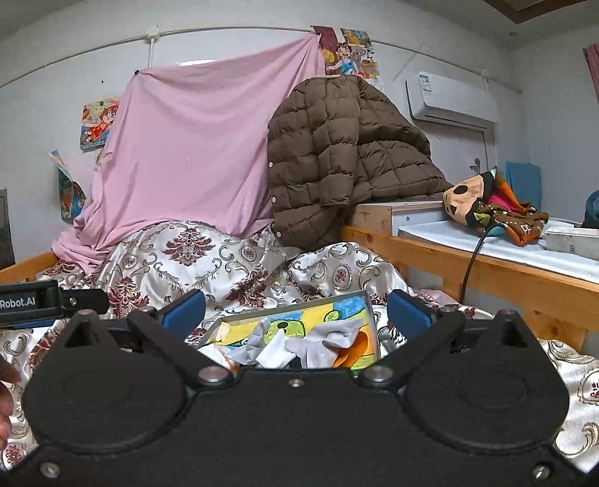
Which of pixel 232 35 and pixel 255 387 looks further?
pixel 232 35

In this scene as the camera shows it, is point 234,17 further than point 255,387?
Yes

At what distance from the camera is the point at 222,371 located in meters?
0.06

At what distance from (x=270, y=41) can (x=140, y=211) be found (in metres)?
1.25

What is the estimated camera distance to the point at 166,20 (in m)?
1.20

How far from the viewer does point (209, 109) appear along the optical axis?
1.22 meters

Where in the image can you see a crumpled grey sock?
(329,343)

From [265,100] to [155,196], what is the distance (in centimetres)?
73.5

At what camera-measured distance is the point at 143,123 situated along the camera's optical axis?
1.11 m

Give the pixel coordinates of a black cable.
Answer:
[474,254]

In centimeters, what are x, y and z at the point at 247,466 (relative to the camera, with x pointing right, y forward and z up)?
(-1.0, 3.5, -3.8)

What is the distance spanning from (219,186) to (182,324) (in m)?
1.22

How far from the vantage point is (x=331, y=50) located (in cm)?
150.0

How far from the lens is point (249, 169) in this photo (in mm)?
1287

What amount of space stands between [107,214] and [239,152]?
0.68 meters

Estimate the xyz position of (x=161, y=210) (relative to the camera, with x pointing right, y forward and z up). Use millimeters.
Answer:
(-642, 1137, 137)

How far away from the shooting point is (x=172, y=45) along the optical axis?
4.066 feet

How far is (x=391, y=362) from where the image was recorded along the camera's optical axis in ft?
0.20
